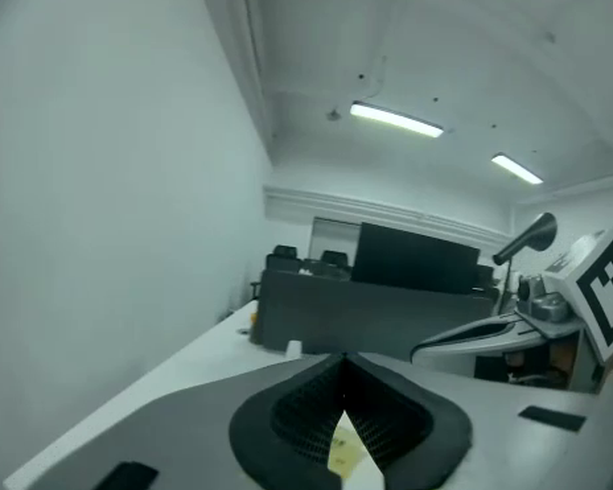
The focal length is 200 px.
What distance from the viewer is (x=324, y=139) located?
3.480 m

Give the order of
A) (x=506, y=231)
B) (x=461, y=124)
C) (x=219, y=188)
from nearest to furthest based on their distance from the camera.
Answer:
(x=219, y=188) < (x=461, y=124) < (x=506, y=231)

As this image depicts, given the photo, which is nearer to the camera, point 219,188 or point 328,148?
point 219,188

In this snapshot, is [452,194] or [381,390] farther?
[452,194]

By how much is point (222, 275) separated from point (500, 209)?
5232mm

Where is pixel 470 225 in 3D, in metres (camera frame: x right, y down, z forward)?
(3.053, -0.410, 2.950)

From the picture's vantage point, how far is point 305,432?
0.068 m

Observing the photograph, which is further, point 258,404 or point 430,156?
point 430,156

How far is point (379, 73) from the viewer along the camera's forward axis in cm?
198.2

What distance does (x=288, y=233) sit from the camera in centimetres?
366.0

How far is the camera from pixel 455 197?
10.383ft

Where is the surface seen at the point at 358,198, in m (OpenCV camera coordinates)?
(0.840, -0.770, 3.140)

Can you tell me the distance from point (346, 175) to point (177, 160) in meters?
2.779

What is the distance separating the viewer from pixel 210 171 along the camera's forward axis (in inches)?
63.88

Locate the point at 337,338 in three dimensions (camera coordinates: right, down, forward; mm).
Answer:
(86, 281, 552)

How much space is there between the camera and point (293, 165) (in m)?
3.483

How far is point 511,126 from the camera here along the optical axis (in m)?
1.756

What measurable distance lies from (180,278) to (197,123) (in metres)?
1.120

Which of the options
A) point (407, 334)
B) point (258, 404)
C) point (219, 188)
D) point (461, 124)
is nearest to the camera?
point (258, 404)

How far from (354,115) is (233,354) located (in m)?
3.450

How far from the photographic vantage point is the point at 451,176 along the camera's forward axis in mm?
3199

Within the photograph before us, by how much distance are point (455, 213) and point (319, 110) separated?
3.106 metres

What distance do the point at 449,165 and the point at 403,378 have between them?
444.8cm
